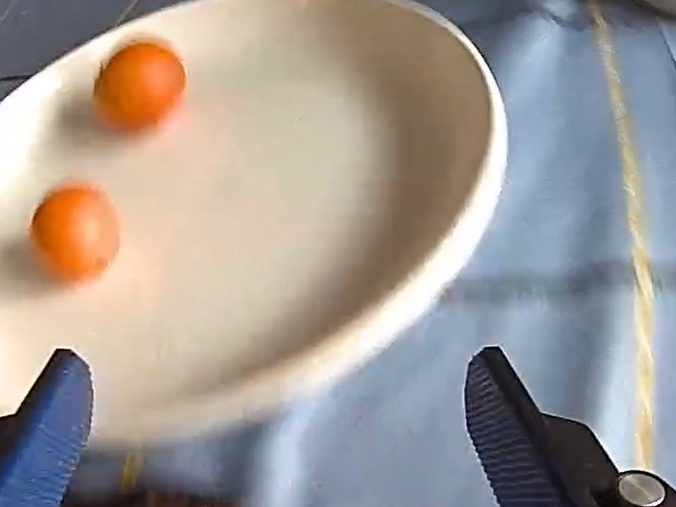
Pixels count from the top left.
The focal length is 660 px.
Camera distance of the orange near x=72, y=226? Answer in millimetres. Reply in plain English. Seen from the camera, the orange near x=72, y=226 lies at a depth of 242 millimetres.
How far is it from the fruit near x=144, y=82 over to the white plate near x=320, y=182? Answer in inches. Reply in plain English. Between the fruit near x=144, y=82 and the white plate near x=320, y=182, the distance is 4 inches.
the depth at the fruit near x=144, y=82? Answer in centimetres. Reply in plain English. From the viewpoint of this photo, the fruit near x=144, y=82 is 30 centimetres away.
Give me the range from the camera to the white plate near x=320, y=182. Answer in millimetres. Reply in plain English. The camera sees the white plate near x=320, y=182 at a depth of 263 millimetres.
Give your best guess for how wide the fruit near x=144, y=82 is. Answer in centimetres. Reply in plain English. Width-wise, the fruit near x=144, y=82 comes in at 5 centimetres.
